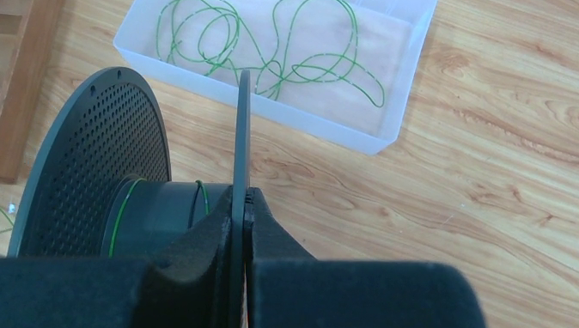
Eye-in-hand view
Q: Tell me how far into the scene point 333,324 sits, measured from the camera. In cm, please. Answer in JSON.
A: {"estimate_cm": 3.1}
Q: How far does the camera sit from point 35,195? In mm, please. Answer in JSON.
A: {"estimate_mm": 107}
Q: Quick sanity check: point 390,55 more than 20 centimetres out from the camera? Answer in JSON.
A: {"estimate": true}
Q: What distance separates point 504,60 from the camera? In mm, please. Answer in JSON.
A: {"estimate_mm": 436}
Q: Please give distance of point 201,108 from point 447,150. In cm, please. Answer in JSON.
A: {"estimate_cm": 27.0}
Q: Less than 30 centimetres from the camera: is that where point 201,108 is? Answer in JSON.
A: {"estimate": false}
